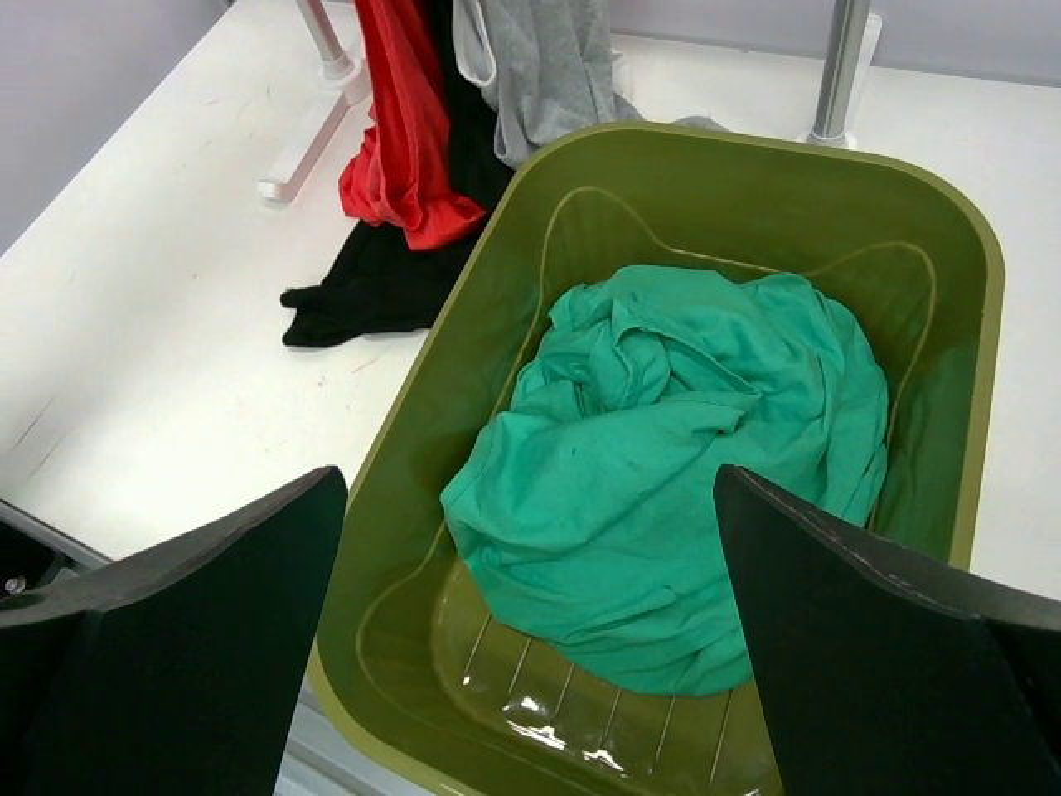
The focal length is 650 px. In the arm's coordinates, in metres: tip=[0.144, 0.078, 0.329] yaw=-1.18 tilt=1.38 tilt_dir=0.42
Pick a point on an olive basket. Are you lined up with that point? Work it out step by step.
Olive basket: at (978, 232)
Going straight down, the gripper lands at: (604, 651)
Offset right in the picture ≈ 0.213 m
Offset up in the picture ≈ 0.184 m
Picture right, in the arm's axes = (cos(yaw), sin(yaw)) = (cos(-1.18), sin(-1.18)) = (0.381, -0.925)
Picture up, in the arm's axes = (-sin(yaw), cos(yaw)) = (0.925, 0.381)
Move = offset right · picture right + offset up · picture up = 0.213 · (0.381, -0.925) + 0.184 · (0.925, 0.381) = (0.251, -0.127) m
Target = tip + move = (0.144, 0.078) + (0.251, -0.127) = (0.395, -0.049) m
Distance to move = √(0.251² + (-0.127)²) = 0.281 m
Lined up (within 0.02 m)? 0.281 ≥ 0.02, so no
